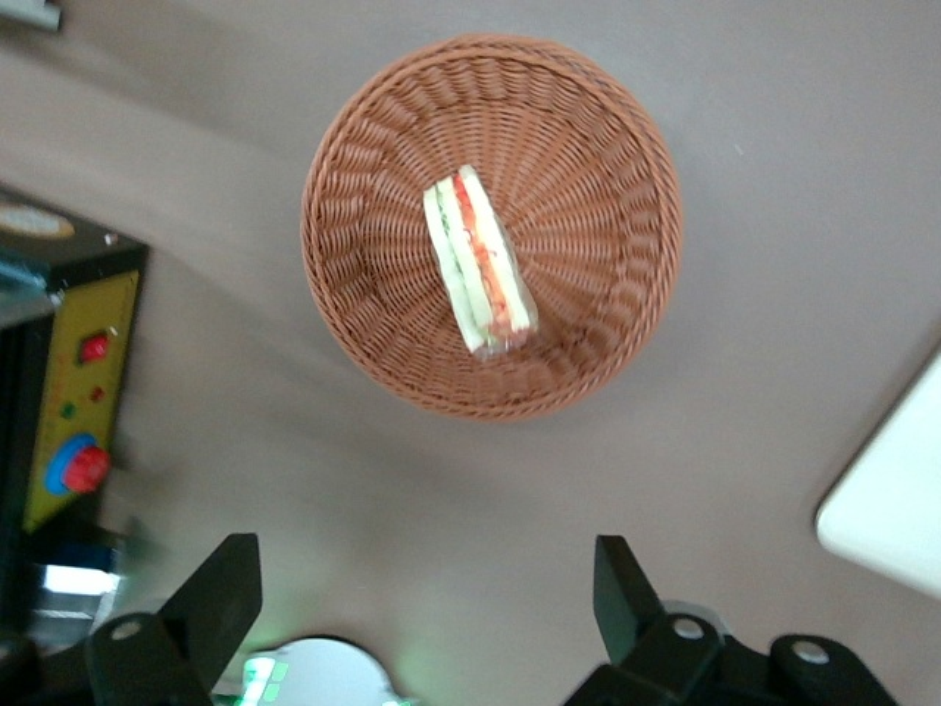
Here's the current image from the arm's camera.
Q: How far is the basket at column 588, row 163 from the end of the gripper fingers? (in cm)
A: Roughly 37.4 cm.
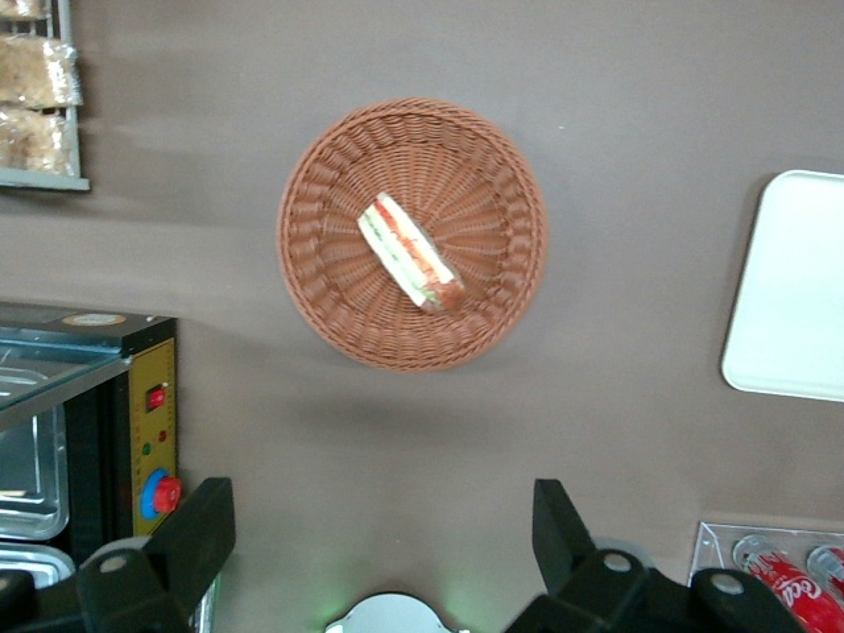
Q: How far is the white-bread triangular sandwich from the end of the gripper fingers? (in cm)
A: Roughly 37.7 cm.
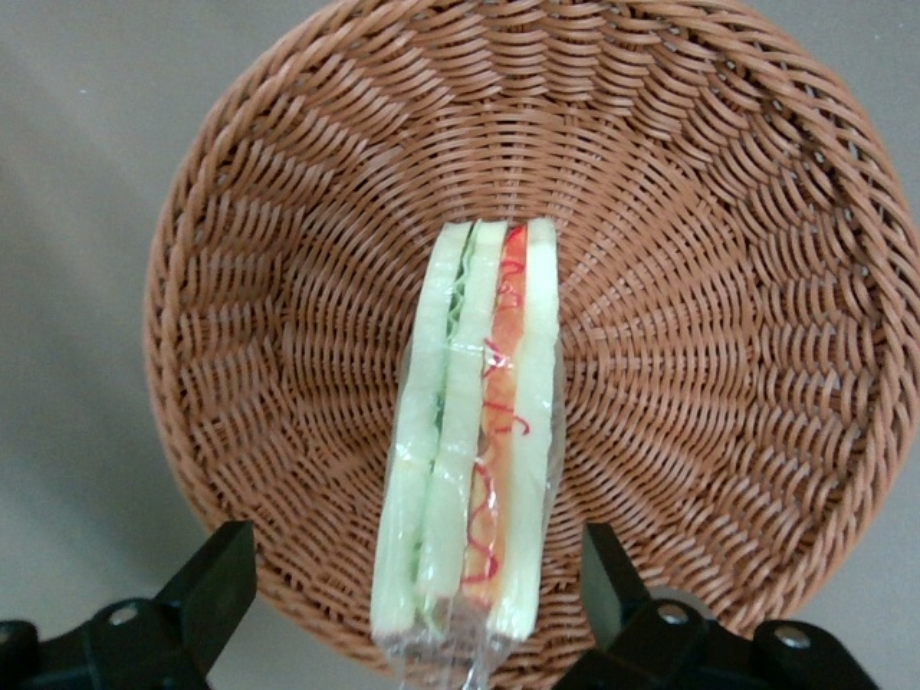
Q: How far is the basket at column 289, row 288 from the end of the gripper fingers? (in cm)
A: Roughly 14.3 cm.
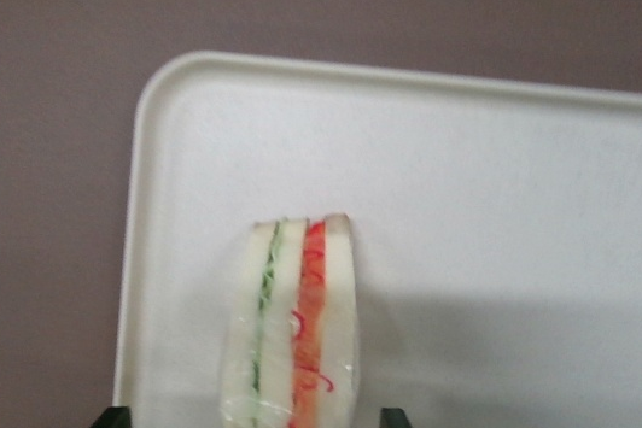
Q: How far is the sandwich at column 291, row 373 from the end of the gripper fingers? (in cm)
A: Roughly 1.9 cm.
